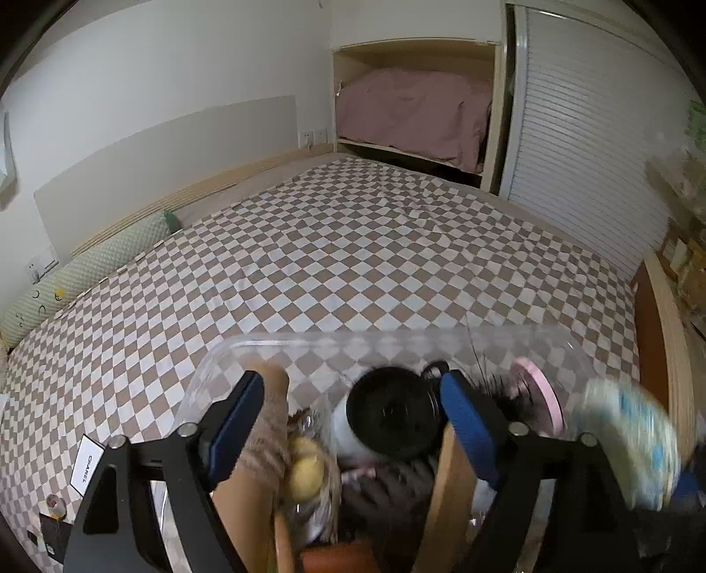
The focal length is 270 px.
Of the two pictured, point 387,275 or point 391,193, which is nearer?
point 387,275

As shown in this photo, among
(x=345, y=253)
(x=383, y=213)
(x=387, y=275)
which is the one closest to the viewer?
(x=387, y=275)

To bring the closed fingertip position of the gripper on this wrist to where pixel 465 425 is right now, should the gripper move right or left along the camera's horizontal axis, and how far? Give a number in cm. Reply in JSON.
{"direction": "right", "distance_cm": 4.2}

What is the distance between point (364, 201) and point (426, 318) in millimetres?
509

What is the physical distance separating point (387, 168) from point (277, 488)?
115.1 cm

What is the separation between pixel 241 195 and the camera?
0.936m

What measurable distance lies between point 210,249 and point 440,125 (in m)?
0.902

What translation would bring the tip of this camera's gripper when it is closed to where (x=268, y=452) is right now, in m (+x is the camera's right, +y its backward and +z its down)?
(-0.056, -0.030, 0.067)

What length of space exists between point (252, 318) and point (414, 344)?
37.7 cm

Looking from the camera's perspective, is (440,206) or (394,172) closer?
(440,206)

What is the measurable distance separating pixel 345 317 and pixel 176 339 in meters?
0.351

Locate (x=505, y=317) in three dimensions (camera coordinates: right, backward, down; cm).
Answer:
(31.2, -48.5, 2.9)

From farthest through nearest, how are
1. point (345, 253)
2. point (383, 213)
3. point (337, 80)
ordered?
point (337, 80) > point (383, 213) > point (345, 253)

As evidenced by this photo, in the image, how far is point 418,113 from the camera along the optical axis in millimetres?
846

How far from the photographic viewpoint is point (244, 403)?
0.088 metres

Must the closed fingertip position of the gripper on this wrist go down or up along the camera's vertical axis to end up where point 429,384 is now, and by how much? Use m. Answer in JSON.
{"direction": "down", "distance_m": 0.024}

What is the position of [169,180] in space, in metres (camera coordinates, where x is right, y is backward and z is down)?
(-0.682, -0.781, -0.461)

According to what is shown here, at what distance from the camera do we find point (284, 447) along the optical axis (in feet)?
0.569

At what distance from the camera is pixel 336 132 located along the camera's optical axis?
1.196m

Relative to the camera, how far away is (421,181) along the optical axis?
93.7 cm

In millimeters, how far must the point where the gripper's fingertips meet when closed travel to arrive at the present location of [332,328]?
360

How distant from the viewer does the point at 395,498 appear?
13.1 centimetres

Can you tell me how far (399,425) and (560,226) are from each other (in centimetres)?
94.7

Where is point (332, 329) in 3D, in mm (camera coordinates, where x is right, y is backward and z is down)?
(-33, -485, 48)

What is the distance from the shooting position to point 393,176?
3.190 ft

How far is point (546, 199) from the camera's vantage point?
27.78 inches

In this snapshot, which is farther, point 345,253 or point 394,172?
point 394,172
